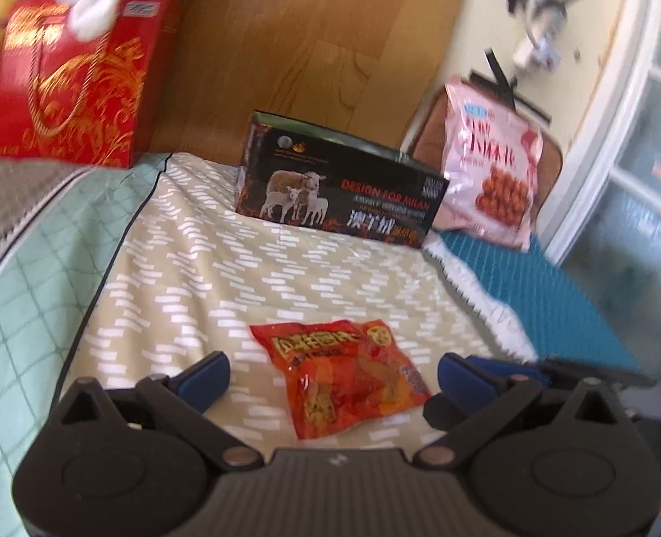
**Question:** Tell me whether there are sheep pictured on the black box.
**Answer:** Yes, the black box has sheep pictured on it.

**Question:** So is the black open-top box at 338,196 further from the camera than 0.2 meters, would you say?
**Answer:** yep

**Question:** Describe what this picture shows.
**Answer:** A black gripper is open in front of a shiny red packet on a patterned cloth, with a printed box, a pink bag and a red gift bag behind it.

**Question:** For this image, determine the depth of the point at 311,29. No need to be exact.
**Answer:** The depth is 0.35 meters.

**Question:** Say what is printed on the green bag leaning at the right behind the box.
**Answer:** The bag is pink, not green; it shows brown, round snacks and Chinese characters.

